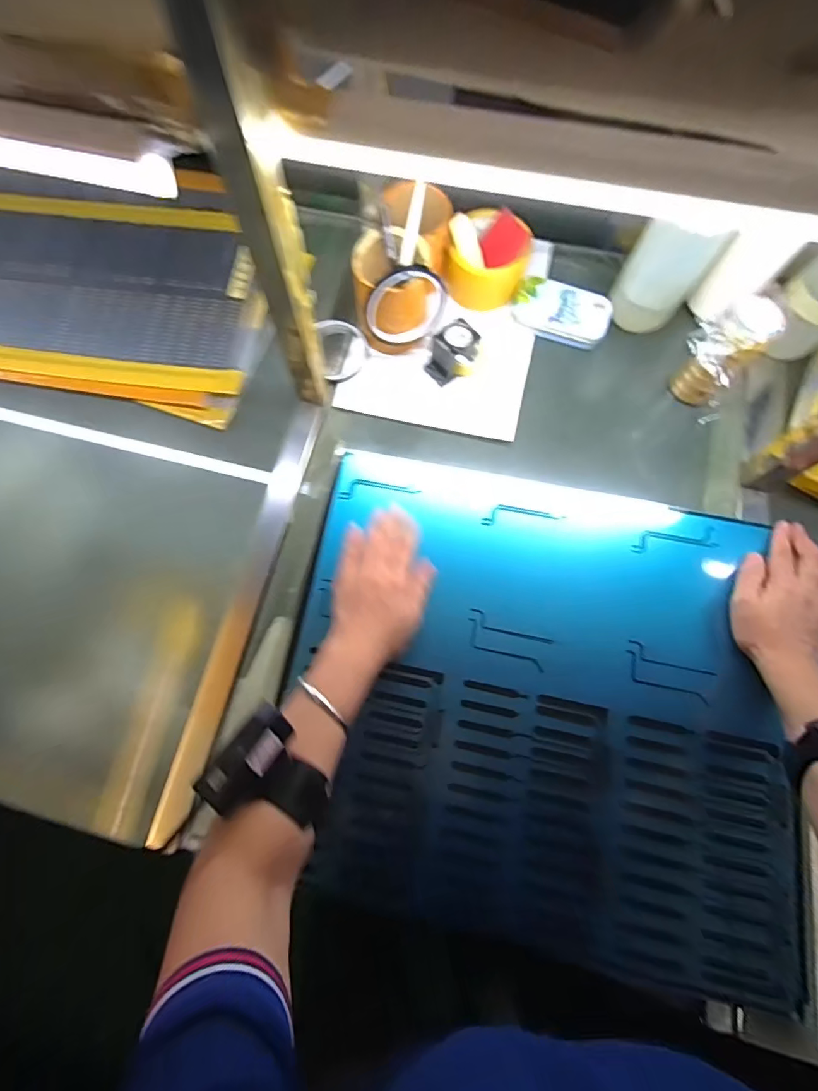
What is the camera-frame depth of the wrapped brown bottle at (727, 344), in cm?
49.4
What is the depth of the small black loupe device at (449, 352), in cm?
55.2
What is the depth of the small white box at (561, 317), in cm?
57.2
